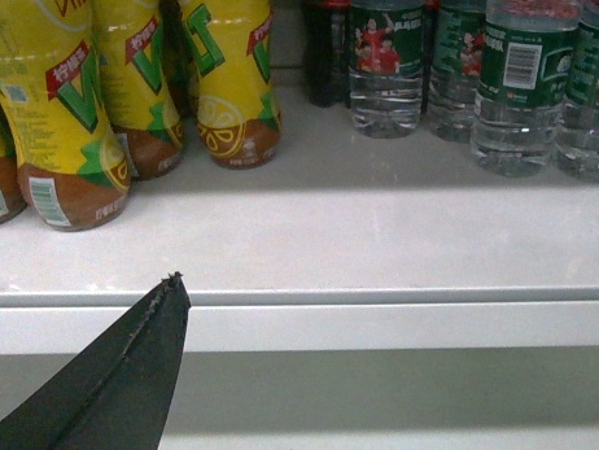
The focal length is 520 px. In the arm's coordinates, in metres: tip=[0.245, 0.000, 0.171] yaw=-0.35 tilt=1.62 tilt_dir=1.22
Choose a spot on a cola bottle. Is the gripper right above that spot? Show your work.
Cola bottle: pixel (328, 1)
Where the gripper would land: below the picture
Gap right in the picture: about -0.028 m
Gap up in the picture: about 0.408 m
Picture right, in the arm's axes = (cos(yaw), sin(yaw)) = (cos(-0.35), sin(-0.35)) = (0.939, -0.343)
Picture up, in the arm's axes = (-sin(yaw), cos(yaw)) = (0.343, 0.939)
Move = gap right * picture right + gap up * picture up = -0.028 * (0.939, -0.343) + 0.408 * (0.343, 0.939) = (0.114, 0.393) m
New position = tip + move = (0.245, 0.000) + (0.114, 0.393) = (0.359, 0.393) m
Length of the move = sqrt(0.114^2 + 0.393^2) = 0.409 m
Lined up (within 0.02 m)? 0.409 >= 0.02, so no
